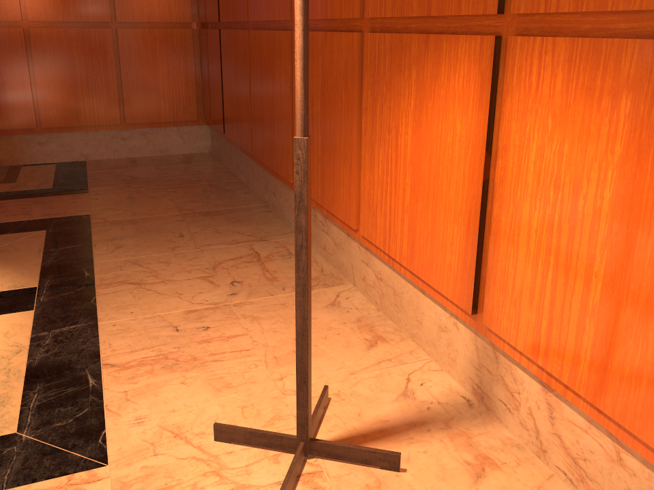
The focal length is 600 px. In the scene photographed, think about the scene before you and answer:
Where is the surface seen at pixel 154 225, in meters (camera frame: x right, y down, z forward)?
(-0.96, -0.11, 3.36)

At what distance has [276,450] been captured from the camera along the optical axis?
5.29ft

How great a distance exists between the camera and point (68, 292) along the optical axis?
2523mm

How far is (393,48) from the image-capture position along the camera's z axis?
1.92 m

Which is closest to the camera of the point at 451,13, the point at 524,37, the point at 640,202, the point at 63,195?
the point at 640,202

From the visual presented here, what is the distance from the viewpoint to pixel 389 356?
206 cm

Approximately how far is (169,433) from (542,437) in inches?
38.8

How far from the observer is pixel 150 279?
8.73 feet

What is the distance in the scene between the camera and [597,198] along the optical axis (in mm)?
1222

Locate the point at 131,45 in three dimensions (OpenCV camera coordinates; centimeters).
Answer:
(-156, -159, 475)

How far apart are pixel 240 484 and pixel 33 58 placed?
4.16m

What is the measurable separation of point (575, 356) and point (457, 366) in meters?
0.60

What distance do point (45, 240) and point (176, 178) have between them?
141 centimetres

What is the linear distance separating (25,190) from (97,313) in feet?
7.04

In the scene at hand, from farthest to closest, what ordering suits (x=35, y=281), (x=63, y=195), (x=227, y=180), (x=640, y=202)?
(x=227, y=180) > (x=63, y=195) > (x=35, y=281) > (x=640, y=202)

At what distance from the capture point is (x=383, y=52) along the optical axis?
199cm

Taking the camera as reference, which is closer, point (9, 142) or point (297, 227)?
point (297, 227)

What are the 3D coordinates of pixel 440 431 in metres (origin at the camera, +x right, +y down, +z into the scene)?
(0.31, 0.51, 1.69)

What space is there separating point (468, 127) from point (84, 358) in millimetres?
1444

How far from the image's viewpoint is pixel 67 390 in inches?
73.1

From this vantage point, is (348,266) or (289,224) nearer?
(348,266)

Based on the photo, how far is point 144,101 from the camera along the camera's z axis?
4922mm

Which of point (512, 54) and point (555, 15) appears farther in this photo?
point (512, 54)
